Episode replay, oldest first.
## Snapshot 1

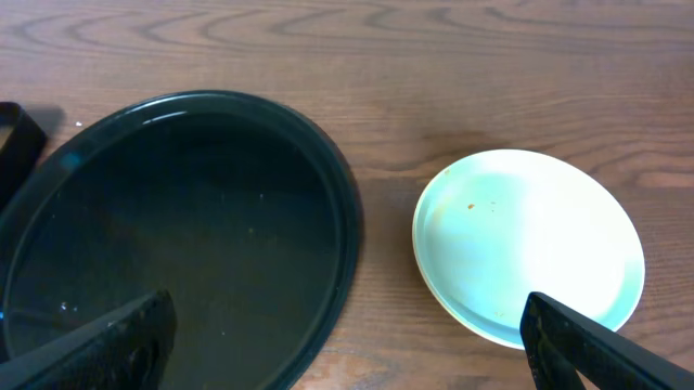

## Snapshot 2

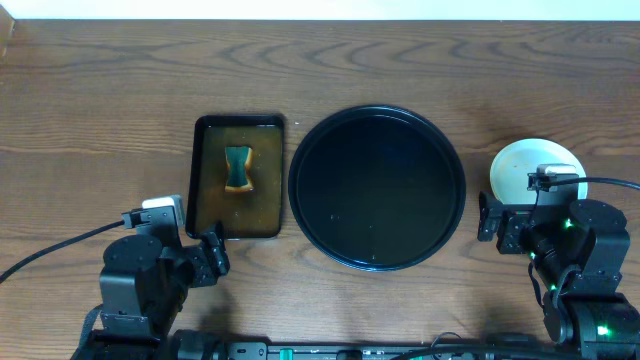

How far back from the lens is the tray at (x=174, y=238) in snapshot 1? 13.7 inches.
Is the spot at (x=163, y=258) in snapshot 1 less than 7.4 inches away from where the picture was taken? No.
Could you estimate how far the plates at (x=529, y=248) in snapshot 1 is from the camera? 12.6 inches.
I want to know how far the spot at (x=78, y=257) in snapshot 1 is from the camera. 13.5 inches.
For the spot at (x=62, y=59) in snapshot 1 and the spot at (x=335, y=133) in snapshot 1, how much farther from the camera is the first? 3.1 inches.
